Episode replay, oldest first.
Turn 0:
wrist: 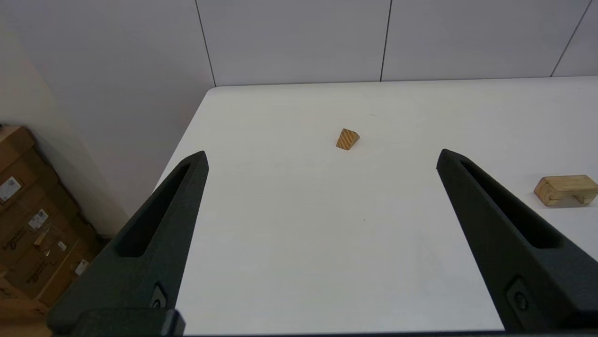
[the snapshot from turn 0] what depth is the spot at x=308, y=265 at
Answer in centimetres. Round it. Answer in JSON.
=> {"value_cm": 36}
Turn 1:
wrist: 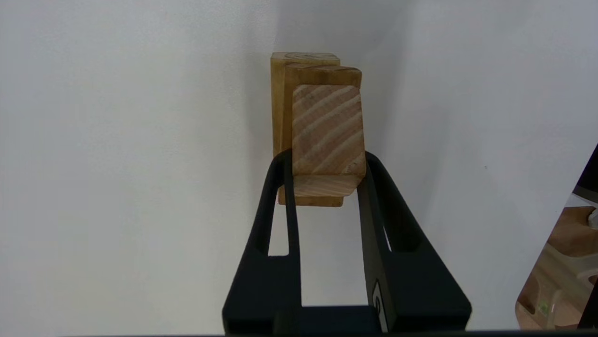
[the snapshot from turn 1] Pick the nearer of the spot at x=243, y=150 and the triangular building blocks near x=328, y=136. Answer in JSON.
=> {"value": "triangular building blocks near x=328, y=136"}
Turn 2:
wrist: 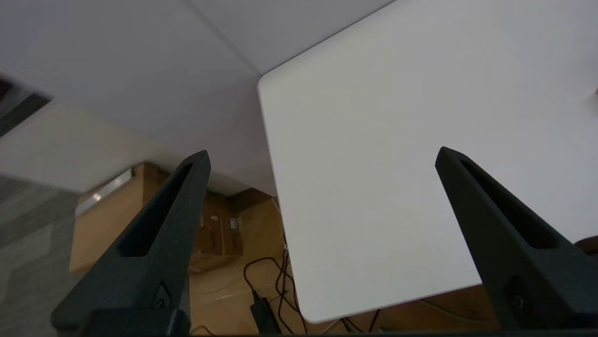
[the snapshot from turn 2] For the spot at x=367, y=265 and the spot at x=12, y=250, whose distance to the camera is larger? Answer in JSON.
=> {"value": "spot at x=12, y=250"}
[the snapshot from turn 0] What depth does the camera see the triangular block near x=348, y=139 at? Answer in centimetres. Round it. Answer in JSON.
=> {"value_cm": 54}
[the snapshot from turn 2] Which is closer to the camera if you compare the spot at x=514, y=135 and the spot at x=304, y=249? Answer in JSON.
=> {"value": "spot at x=514, y=135"}
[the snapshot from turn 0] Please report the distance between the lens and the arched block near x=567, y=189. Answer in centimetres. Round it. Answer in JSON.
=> {"value_cm": 39}
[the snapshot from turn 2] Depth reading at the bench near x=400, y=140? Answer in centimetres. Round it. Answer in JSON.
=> {"value_cm": 58}
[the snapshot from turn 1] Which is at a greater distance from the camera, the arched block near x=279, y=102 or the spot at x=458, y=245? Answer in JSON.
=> {"value": "spot at x=458, y=245"}
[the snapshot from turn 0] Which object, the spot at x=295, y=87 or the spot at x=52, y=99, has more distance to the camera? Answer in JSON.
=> {"value": "spot at x=52, y=99"}
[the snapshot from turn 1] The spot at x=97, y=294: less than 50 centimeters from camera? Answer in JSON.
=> {"value": true}
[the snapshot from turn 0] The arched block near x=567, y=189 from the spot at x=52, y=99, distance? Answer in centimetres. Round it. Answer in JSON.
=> {"value_cm": 115}
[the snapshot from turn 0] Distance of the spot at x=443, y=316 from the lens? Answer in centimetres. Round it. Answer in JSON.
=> {"value_cm": 31}
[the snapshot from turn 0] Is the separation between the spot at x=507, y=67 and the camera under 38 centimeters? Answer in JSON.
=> {"value": false}
